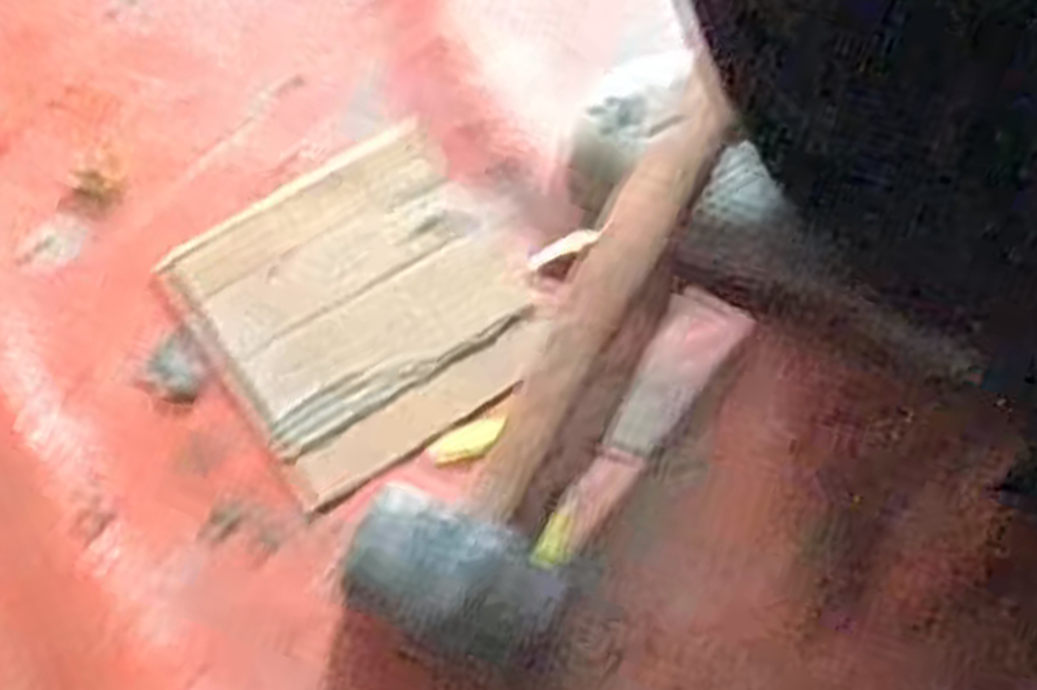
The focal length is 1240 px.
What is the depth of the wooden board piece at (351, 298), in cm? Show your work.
Endpoints: (227, 394), (513, 217)
Physical size ~ 17.2 cm
Size in the image = sqrt((513 - 227)**2 + (394 - 217)**2) = 336 px
Depth = focal length * physical size / size in the image = 1240 * 17.2 / 336 = 63.5 cm
